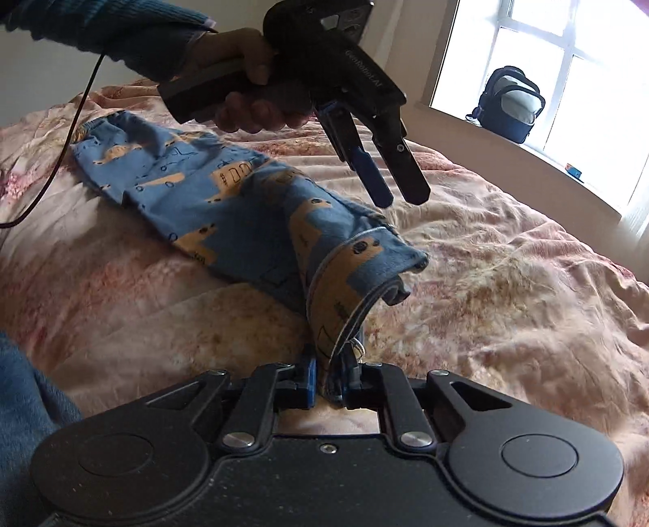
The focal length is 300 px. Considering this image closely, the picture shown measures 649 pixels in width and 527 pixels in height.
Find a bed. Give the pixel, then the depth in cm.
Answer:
(507, 284), 24.1 cm

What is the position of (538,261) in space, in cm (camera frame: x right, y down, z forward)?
(22.2, -2.0, 26.4)

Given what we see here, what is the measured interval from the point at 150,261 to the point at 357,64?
0.203 meters

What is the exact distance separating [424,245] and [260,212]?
0.157 meters

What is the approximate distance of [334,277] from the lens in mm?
134

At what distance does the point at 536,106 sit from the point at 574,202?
0.571 metres

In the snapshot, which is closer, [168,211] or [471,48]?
[168,211]

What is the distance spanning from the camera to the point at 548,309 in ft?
0.721

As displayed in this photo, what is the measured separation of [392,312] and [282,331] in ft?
0.270

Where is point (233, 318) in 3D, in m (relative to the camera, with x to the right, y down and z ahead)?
(-0.060, 0.024, 0.187)

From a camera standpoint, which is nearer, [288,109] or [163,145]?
[288,109]

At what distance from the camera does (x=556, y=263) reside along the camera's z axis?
0.278 m

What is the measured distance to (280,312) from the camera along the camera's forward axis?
0.196 metres

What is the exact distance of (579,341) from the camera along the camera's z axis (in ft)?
0.600

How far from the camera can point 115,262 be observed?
20.4 centimetres

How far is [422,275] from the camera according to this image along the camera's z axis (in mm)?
253

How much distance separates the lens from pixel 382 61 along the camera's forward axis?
1.471 metres

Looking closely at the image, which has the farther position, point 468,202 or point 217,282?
point 468,202
